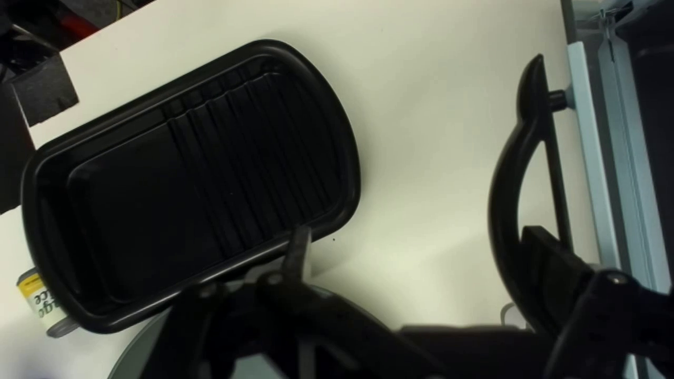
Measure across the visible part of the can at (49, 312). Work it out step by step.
Real span ≈ 5.7 cm
Edge pixels: (21, 274), (66, 334)
Span in the image = √((66 - 21)² + (334 - 274)²) = 75 px
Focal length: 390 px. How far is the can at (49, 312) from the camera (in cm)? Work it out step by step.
Distance = focal length · real span / span in the image = 390 · 5.7 / 75 = 29.6 cm
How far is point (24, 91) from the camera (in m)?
0.337
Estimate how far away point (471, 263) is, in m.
0.293
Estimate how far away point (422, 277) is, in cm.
29.6
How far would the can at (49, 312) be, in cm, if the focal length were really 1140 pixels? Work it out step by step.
Distance = focal length · real span / span in the image = 1140 · 5.7 / 75 = 86.6 cm
